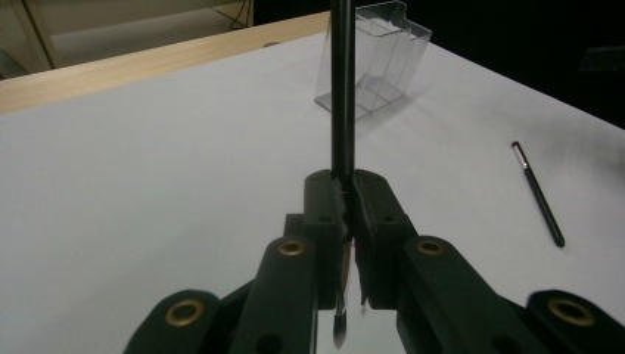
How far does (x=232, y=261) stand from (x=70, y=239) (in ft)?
0.350

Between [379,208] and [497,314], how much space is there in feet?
0.117

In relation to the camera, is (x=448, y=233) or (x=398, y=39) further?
(x=398, y=39)

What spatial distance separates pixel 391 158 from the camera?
0.329m

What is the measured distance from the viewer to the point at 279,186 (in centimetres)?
27.5

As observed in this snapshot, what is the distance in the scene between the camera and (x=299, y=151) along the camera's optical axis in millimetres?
312

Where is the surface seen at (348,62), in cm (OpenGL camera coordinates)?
(0.9, 2.9, -8.0)

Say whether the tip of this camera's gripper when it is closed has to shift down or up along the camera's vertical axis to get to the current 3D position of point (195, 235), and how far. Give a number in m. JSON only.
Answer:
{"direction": "down", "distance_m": 0.034}

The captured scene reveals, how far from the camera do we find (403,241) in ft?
0.252

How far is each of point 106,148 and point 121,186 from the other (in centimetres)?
4.9

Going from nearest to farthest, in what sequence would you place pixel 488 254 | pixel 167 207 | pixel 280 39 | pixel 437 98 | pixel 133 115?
pixel 167 207
pixel 488 254
pixel 133 115
pixel 437 98
pixel 280 39

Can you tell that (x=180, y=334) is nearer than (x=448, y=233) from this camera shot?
Yes

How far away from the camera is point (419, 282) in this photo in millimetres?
63

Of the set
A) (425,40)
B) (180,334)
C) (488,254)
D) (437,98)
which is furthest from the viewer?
(437,98)

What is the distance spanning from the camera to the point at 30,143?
0.847 ft

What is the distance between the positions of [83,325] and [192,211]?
94 millimetres

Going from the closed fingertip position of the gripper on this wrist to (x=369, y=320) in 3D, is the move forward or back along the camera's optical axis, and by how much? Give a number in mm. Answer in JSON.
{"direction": "forward", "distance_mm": 94}

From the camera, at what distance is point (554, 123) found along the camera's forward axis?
1.478ft

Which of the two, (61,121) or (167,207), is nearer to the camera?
(167,207)

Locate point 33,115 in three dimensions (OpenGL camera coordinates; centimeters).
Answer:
(-24.7, 5.4, -28.0)

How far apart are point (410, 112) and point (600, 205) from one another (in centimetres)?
22.4

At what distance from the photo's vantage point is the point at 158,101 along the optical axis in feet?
1.072

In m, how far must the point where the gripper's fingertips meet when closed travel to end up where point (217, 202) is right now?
0.162

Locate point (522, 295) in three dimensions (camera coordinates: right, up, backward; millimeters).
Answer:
(160, -90, -242)

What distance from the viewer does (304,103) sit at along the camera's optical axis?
37.1 cm

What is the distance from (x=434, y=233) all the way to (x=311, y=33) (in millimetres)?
440

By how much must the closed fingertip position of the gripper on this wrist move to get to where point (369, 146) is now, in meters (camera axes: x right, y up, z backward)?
(0.049, 0.040, -0.224)
